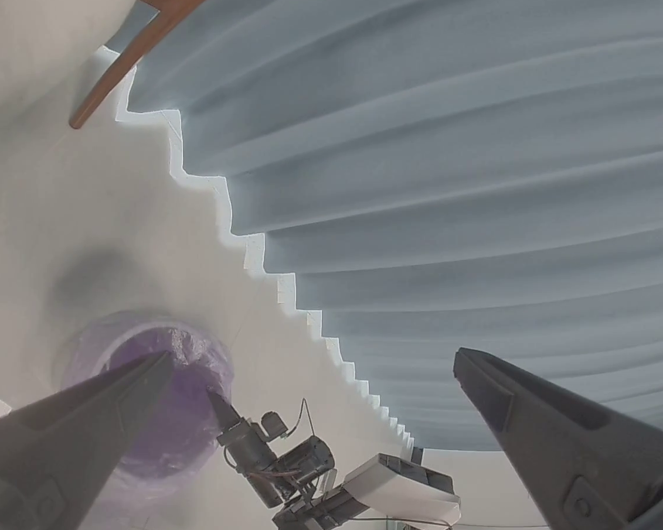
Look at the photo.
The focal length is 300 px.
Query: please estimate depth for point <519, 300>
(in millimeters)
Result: 714 mm
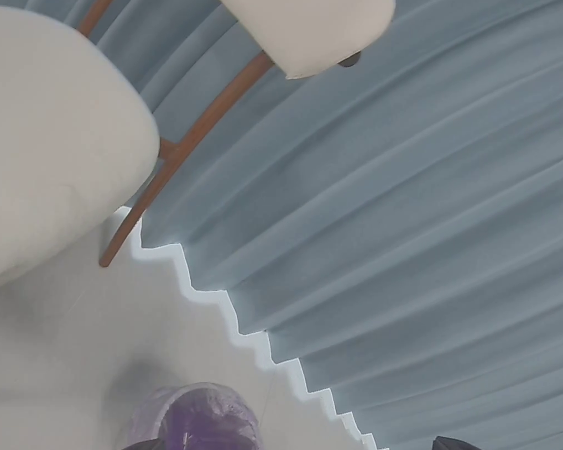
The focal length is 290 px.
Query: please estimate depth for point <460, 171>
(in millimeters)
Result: 585 mm
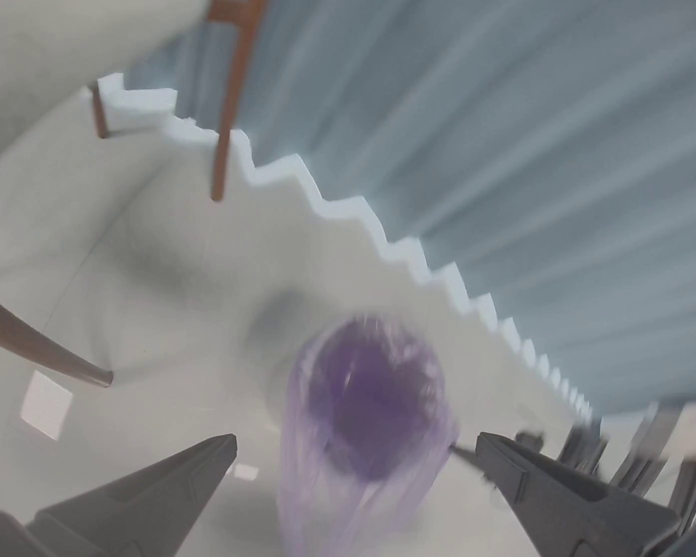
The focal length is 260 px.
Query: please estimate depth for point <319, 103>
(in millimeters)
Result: 484 mm
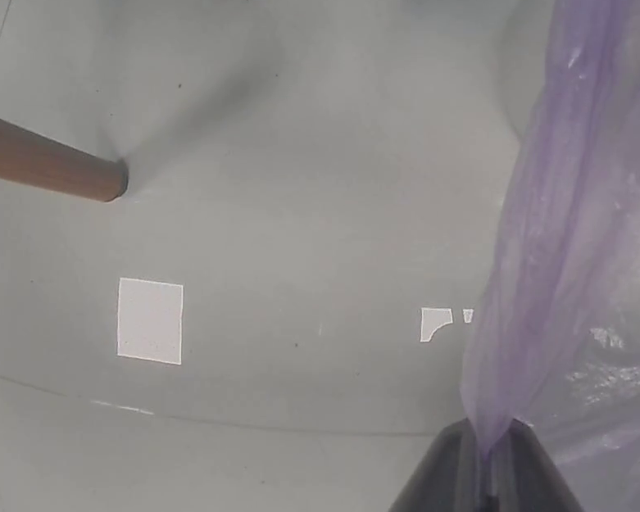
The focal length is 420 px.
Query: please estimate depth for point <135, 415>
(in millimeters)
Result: 306 mm
